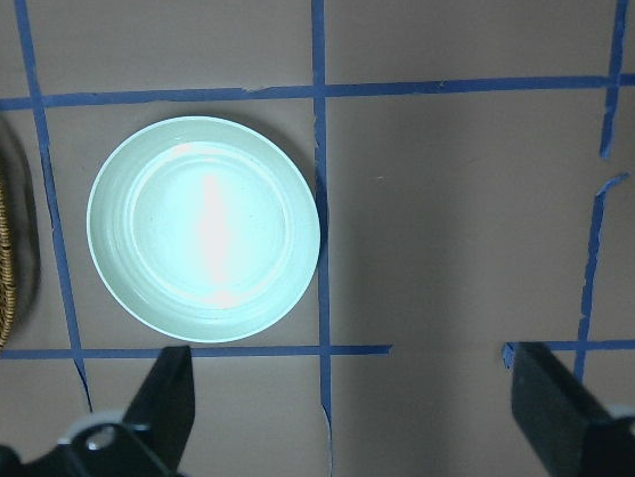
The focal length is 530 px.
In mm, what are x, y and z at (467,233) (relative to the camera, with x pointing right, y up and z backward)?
(132, 5, -471)

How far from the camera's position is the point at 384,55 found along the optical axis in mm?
429

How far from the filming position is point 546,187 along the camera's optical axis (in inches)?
18.00

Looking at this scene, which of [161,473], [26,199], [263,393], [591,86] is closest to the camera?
[161,473]

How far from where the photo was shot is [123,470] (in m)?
0.09

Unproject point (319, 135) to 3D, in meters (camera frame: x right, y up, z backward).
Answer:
(0.002, 0.087, -0.449)

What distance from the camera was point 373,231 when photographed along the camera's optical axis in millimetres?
472

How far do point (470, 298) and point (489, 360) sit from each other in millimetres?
67

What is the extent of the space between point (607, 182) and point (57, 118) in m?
0.47

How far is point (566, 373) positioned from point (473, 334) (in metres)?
0.39

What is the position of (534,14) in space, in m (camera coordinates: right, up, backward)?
(0.171, 0.177, -0.417)

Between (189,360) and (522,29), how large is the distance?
0.40 m

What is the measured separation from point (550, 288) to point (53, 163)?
0.45m

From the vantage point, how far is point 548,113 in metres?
0.44

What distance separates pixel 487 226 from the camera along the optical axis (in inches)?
18.45

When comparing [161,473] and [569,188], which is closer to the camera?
[161,473]

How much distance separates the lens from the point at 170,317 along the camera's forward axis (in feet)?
1.59

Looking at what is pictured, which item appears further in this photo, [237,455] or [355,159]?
[237,455]

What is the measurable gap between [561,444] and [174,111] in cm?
40.1

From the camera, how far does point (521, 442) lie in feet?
1.75

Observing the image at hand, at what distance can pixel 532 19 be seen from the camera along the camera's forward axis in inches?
16.49

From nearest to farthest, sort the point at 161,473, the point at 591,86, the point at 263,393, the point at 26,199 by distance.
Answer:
the point at 161,473, the point at 591,86, the point at 26,199, the point at 263,393

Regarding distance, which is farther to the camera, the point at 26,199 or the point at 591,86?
the point at 26,199
